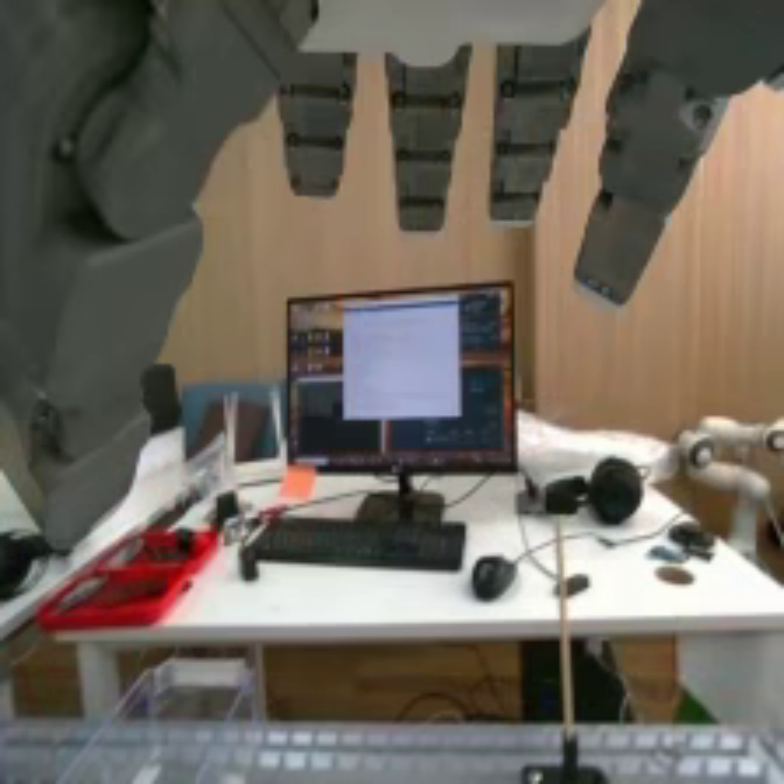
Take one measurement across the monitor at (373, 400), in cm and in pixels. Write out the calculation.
True span: about 52.2 cm
Edges: (287, 402), (511, 397)
Span in pixels = sqrt((511 - 287)^2 + (402 - 397)^2) = 224 px
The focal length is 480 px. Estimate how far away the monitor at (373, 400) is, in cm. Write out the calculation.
Distance from the camera = focal length * true span / span in pixels = 480 * 52.2 / 224 = 111.9 cm
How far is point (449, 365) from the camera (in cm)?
107.6
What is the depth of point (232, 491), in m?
1.170
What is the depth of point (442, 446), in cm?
107.5
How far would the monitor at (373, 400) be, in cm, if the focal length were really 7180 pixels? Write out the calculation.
Distance from the camera = focal length * true span / span in pixels = 7180 * 52.2 / 224 = 1673.2 cm
